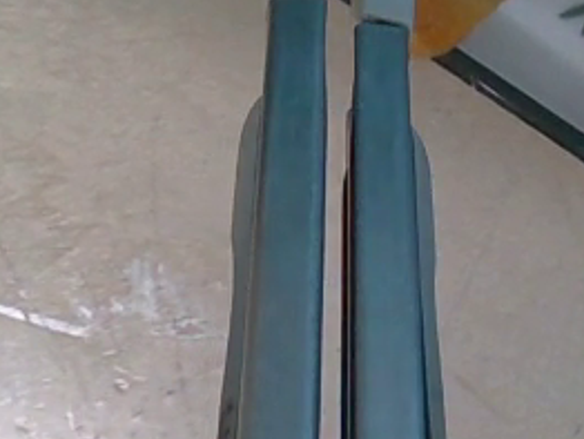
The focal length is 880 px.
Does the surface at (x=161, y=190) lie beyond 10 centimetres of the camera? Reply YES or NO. YES
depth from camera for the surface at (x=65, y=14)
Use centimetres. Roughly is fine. Somewhere near 21 centimetres.
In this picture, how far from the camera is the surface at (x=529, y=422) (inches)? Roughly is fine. Looks like 10 inches.
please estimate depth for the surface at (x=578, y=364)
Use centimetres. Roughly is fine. About 26 centimetres from the camera.
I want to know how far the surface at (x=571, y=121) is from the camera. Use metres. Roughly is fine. Roughly 0.24 metres from the viewpoint.
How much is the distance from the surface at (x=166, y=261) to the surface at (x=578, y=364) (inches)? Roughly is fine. I'd say 5 inches.
